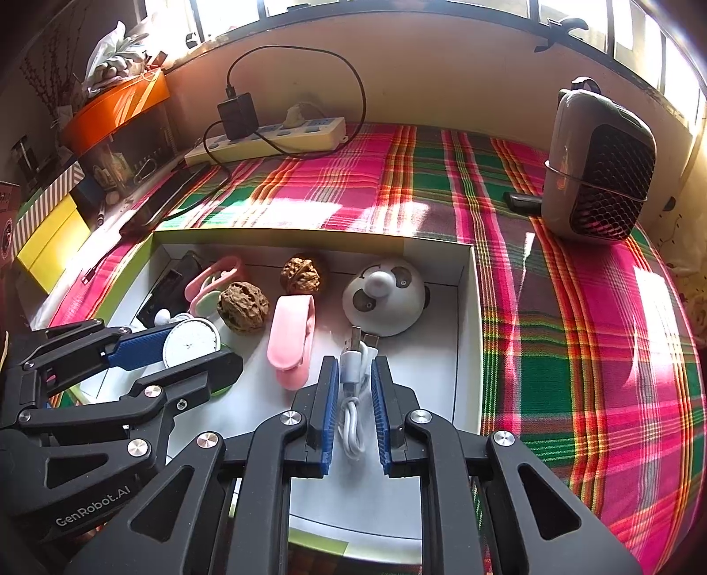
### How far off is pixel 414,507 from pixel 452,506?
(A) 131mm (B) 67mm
(B) 67mm

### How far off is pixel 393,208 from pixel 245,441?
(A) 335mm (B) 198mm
(B) 198mm

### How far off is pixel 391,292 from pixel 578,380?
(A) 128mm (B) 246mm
(A) 128mm

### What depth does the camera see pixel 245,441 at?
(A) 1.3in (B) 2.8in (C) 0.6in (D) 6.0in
(B) 2.8in

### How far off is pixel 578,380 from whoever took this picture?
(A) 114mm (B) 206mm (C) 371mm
(A) 114mm

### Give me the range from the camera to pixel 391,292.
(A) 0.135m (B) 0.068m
(A) 0.135m

